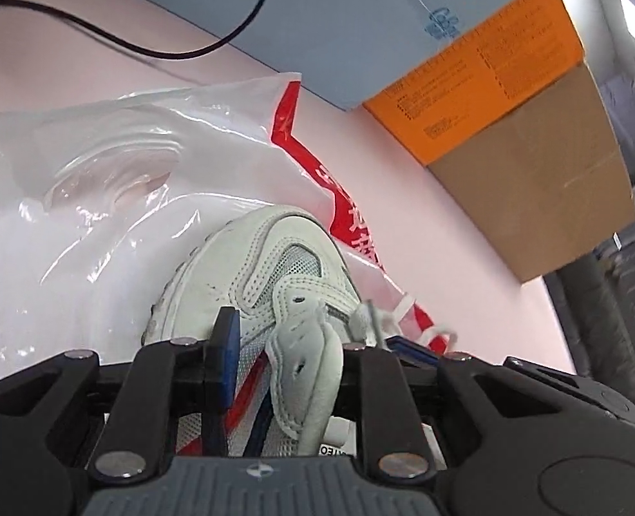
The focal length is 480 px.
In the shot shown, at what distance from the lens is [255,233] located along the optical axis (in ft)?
0.650

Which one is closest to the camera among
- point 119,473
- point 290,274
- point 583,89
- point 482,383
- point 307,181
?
point 119,473

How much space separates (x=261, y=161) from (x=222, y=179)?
3.0cm

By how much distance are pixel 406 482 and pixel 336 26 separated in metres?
0.379

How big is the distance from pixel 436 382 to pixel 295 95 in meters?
0.252

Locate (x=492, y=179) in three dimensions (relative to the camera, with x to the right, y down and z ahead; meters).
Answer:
(0.269, -0.113, 0.697)

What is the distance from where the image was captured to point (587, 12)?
4.405 metres

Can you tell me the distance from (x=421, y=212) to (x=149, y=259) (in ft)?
1.367

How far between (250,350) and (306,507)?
10.9 cm

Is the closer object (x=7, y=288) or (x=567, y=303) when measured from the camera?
(x=7, y=288)

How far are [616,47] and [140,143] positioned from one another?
648.1 cm

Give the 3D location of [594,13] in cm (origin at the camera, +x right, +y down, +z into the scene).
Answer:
(331.8, -267.0, 440.6)

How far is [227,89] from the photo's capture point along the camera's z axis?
231 mm

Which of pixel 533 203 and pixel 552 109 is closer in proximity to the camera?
pixel 552 109

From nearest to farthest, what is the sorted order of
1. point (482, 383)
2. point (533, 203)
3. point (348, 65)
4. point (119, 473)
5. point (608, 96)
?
point (119, 473)
point (482, 383)
point (348, 65)
point (533, 203)
point (608, 96)

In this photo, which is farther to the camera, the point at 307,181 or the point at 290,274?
the point at 307,181

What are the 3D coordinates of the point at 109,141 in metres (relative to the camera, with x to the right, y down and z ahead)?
(-0.080, -0.044, 0.171)

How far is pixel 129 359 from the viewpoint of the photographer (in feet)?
0.535

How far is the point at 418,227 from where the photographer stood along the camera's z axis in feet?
1.707

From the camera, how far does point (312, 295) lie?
17.5 centimetres

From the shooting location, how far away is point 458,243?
24.77 inches

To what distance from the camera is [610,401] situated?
0.635 ft

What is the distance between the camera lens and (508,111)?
60.1cm
